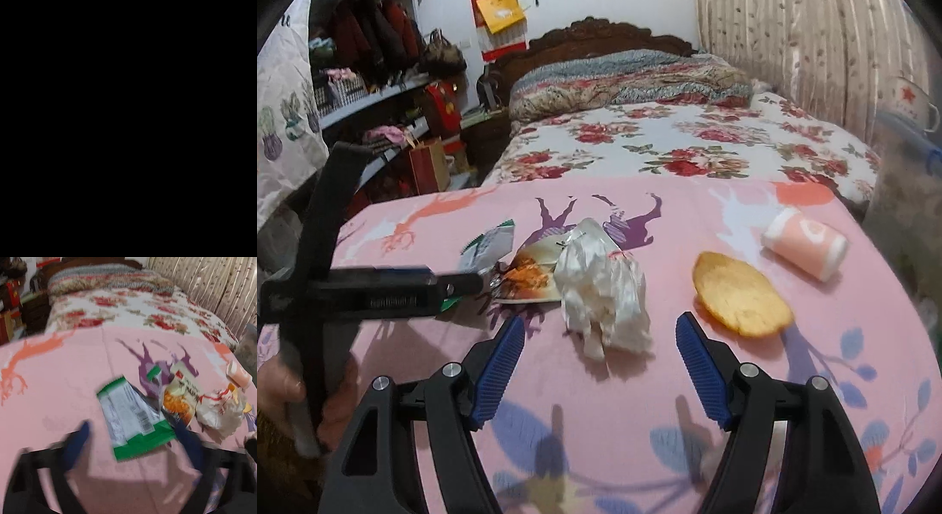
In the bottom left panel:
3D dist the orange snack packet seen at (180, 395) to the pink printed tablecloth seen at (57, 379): 0.187 m.
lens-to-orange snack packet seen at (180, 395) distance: 0.166 m.
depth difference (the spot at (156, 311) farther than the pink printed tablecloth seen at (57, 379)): 0.456 m.
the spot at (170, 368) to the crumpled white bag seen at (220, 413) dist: 0.126 m.
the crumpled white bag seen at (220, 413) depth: 0.131 m.
